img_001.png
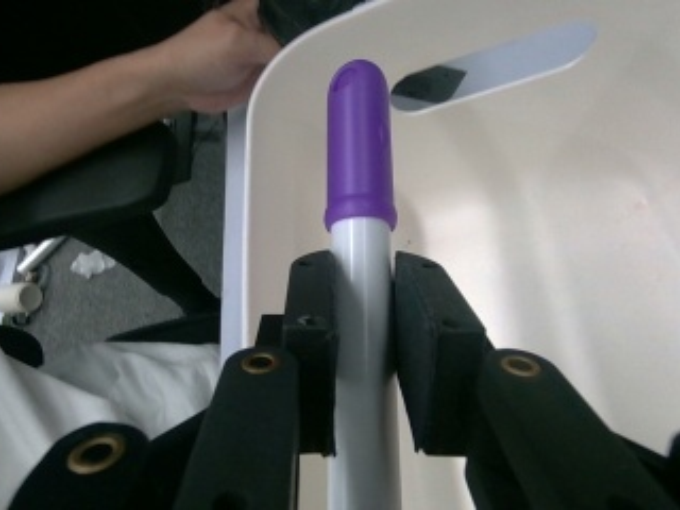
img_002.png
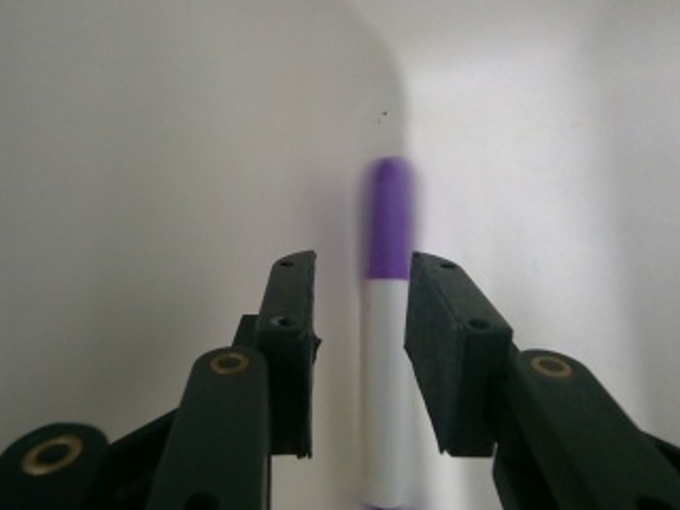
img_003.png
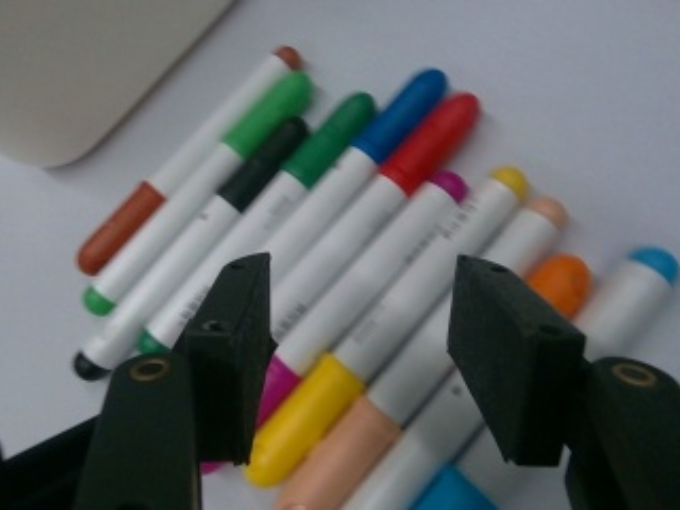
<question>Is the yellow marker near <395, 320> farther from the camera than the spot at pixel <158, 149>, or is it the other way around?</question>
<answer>spot at pixel <158, 149></answer>
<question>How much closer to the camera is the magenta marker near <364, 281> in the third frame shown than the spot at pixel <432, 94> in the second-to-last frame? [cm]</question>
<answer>2.6</answer>
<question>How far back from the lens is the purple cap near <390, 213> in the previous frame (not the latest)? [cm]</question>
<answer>17.7</answer>
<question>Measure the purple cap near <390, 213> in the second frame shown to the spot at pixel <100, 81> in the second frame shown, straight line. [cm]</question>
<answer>11.8</answer>
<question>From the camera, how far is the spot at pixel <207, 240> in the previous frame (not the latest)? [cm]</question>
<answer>10.3</answer>
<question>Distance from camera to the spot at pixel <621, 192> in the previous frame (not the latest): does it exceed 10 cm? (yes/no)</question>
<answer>Yes</answer>
